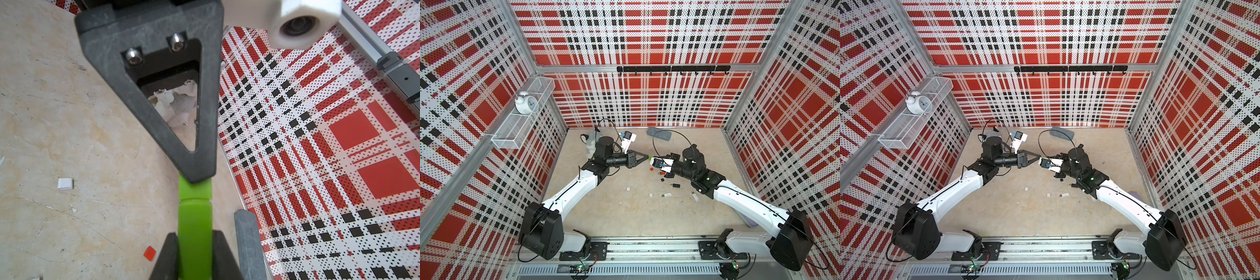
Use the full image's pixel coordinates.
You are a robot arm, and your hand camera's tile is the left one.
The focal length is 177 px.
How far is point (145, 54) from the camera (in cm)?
8.0
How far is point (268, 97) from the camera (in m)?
0.582
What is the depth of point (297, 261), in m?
0.505
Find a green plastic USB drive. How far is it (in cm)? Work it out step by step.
Position in the image: (195, 217)
Edge pixels: (178, 232), (212, 232)
Apparent size = 212 - 178 = 34 px
Actual size ≈ 1.7 cm
Distance = focal length · actual size / apparent size = 177 · 1.7 / 34 = 8.8 cm
